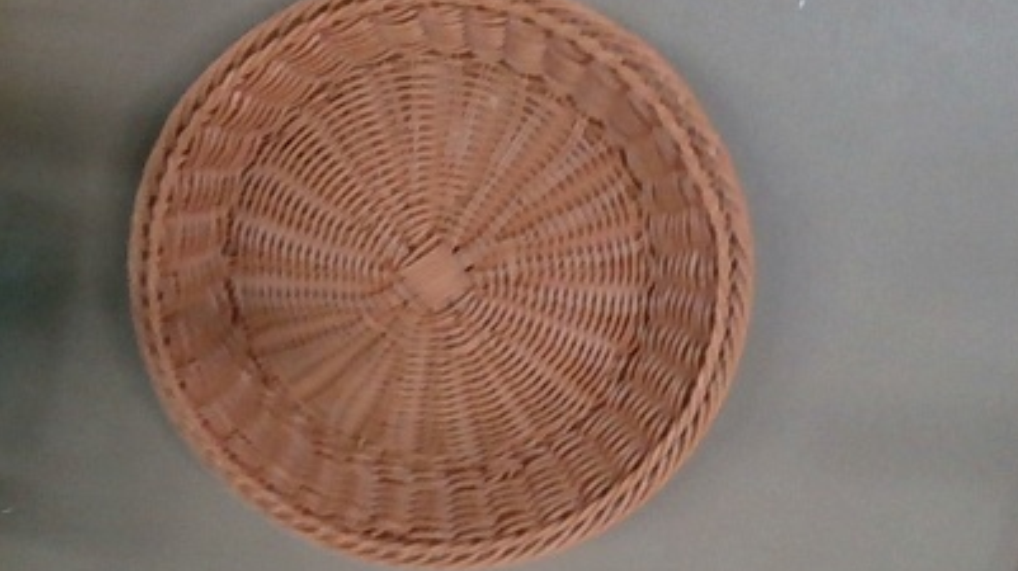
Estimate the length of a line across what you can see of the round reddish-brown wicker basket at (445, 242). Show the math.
True size ~ 29.0 cm
Edge pixels: (133, 270), (750, 270)
Size in pixels = 750 - 133 = 617 px
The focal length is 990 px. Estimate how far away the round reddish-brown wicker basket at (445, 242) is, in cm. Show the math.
Depth = focal length * true size / size in pixels = 990 * 29.0 / 617 = 46.5 cm
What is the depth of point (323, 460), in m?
0.535
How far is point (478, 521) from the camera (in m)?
0.518
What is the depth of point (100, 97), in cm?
51.1
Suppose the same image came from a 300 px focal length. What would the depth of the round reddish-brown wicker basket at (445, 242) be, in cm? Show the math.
Depth = focal length * true size / size in pixels = 300 * 29.0 / 617 = 14.1 cm
